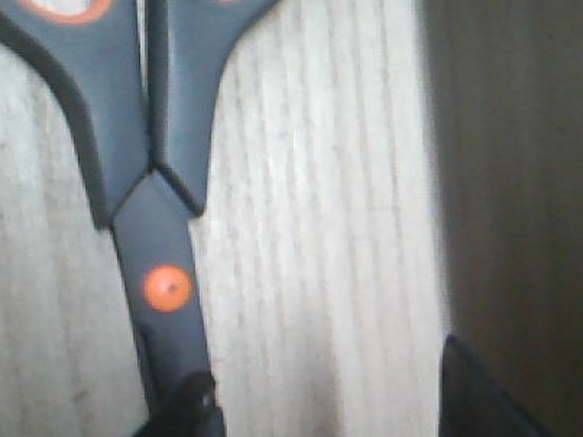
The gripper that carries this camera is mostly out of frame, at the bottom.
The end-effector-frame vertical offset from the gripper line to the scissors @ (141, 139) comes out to 3.8 cm up.
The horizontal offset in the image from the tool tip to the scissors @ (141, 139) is 3.9 cm left.
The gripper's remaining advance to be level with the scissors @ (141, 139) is 4.0 cm.
